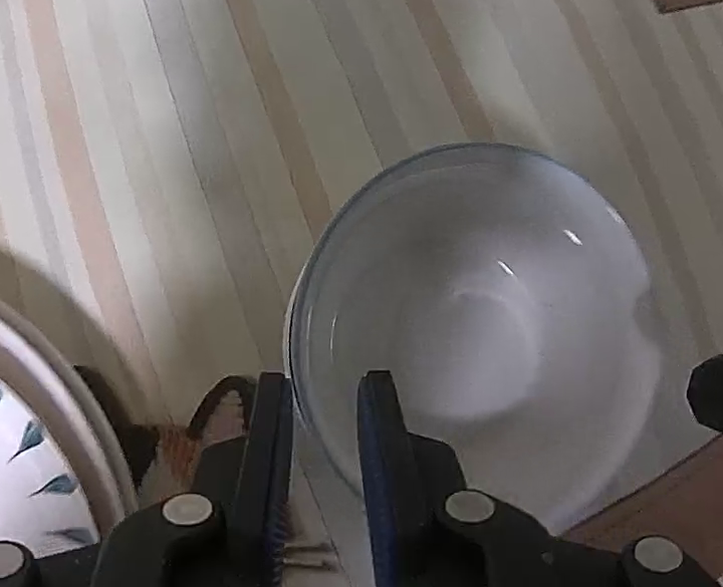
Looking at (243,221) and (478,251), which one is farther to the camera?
(243,221)

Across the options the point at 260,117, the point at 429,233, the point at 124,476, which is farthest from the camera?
the point at 260,117

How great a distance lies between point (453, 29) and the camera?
0.29 meters

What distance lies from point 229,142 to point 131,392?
122mm

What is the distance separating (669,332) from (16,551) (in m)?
0.32

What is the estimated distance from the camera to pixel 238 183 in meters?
0.27

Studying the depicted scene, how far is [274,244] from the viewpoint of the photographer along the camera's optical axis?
270 millimetres

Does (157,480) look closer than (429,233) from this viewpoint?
No

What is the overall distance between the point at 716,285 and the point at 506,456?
212 millimetres

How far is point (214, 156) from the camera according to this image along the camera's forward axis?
0.875 feet

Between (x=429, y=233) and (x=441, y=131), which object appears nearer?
(x=429, y=233)

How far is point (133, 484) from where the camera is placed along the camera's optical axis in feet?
0.78

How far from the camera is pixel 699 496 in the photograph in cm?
29.4

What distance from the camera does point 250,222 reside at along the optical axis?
0.882 ft

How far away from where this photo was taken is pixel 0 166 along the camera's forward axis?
24.9 centimetres

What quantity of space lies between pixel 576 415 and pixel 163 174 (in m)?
0.20

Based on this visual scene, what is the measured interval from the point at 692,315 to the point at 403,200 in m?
0.22

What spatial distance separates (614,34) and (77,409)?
33.2cm

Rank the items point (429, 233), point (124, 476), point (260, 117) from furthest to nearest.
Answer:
point (260, 117), point (124, 476), point (429, 233)

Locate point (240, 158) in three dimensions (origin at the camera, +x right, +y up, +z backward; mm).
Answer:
(-55, 61, -269)

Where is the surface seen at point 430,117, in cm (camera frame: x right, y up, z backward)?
(3.4, 8.4, -28.4)

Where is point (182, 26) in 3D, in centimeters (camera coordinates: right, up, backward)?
(-8.6, 12.8, -26.6)

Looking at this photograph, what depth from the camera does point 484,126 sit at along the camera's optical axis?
289 millimetres
